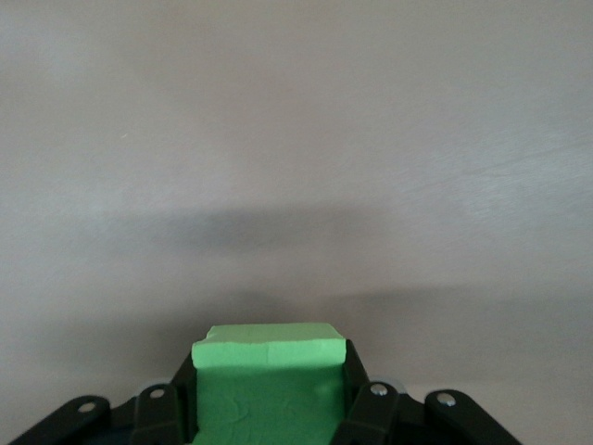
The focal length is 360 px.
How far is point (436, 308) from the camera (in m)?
0.245
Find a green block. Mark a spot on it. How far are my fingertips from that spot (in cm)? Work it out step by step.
Where the fingertips would meet: at (275, 354), depth: about 16.4 cm
Green block: at (271, 385), depth: about 12.9 cm
Ahead = object depth - fingertip depth = 12.9 - 16.4 = -3.5 cm
Right of the fingertips: about 0.1 cm
Down from the fingertips: about -0.2 cm
Total distance = sqrt(ahead^2 + right^2 + down^2) = sqrt((-3.5)^2 + 0.1^2 + (-0.2)^2) = 3.5 cm
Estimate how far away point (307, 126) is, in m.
0.255
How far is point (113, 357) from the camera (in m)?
0.294
